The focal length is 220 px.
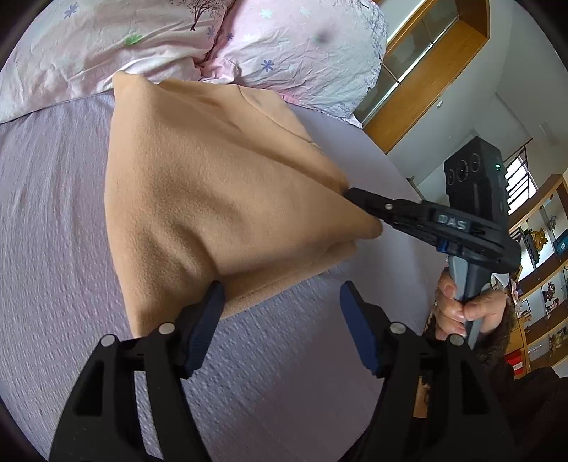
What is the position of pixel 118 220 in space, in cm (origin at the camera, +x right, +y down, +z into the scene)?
(-9.5, -0.7, 10.0)

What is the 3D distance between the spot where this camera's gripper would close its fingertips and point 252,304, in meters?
0.036

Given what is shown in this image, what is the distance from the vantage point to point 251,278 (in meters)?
0.145

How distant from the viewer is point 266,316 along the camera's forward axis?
0.526 ft

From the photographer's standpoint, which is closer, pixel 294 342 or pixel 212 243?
pixel 212 243

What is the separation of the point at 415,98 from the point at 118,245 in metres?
1.984

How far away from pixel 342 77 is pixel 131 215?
57.5 centimetres

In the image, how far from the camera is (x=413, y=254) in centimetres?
35.3

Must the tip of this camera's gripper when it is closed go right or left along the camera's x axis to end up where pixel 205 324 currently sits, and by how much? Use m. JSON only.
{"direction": "left", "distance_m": 0.034}

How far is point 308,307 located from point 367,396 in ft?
0.368

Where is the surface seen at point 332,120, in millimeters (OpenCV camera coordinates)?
(147, -330, 571)

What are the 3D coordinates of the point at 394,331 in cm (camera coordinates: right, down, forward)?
(4.4, 3.9, 7.2)

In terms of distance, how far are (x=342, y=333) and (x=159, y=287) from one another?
0.162m

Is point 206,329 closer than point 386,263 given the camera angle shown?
Yes

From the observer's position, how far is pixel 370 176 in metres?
0.447

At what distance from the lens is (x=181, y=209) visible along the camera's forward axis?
11.6cm

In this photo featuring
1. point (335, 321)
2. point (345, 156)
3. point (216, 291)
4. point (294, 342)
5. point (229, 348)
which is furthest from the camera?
point (345, 156)

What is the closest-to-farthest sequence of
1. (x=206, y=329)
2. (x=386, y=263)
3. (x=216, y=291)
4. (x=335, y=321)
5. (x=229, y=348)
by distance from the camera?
(x=206, y=329) < (x=216, y=291) < (x=229, y=348) < (x=335, y=321) < (x=386, y=263)

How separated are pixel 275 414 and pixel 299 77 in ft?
1.877

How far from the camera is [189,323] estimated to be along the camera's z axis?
7.9 cm

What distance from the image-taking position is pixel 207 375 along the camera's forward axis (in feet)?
0.374

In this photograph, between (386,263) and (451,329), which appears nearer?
(451,329)

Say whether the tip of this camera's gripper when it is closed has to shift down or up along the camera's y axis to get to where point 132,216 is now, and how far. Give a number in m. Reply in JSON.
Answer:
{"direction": "up", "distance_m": 0.044}

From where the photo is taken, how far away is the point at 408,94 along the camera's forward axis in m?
1.309

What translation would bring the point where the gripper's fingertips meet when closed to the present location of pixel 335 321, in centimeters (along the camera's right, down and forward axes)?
(5.0, 4.8, 5.8)

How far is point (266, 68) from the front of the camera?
0.359 metres
